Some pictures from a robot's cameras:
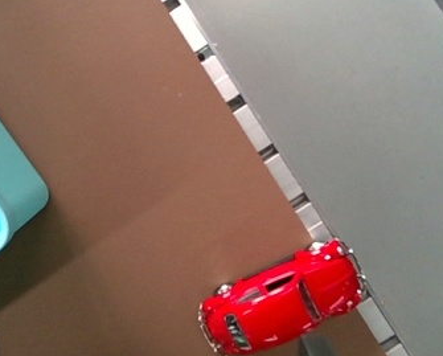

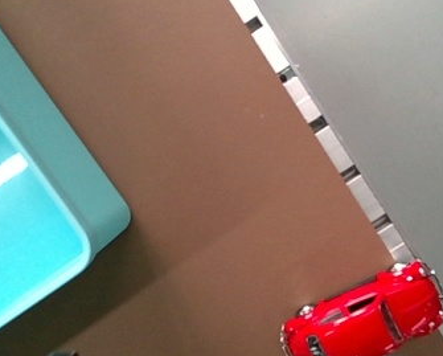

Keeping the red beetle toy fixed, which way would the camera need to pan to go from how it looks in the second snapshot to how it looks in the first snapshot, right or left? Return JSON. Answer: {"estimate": "right"}
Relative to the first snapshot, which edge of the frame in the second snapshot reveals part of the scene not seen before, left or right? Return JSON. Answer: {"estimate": "left"}
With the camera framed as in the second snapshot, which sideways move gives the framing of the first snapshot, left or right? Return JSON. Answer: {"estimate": "right"}
